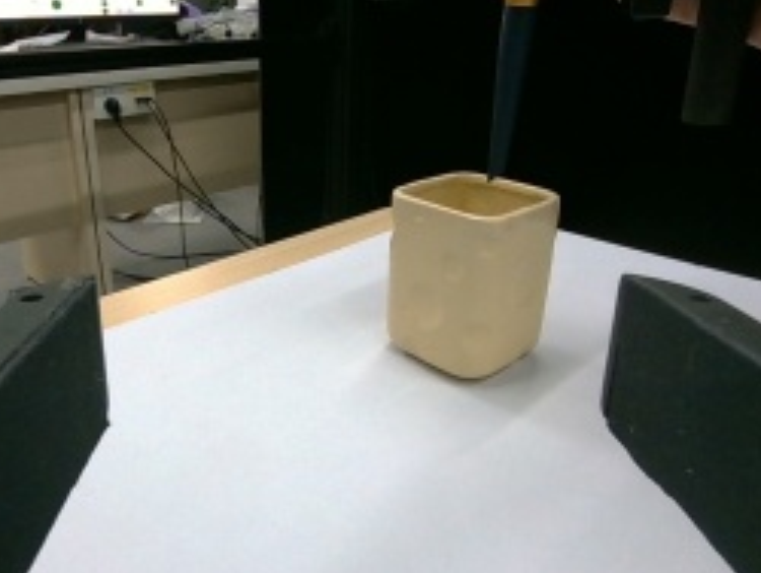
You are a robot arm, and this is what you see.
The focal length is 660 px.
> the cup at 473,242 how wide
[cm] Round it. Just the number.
10
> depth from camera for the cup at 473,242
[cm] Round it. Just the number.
37
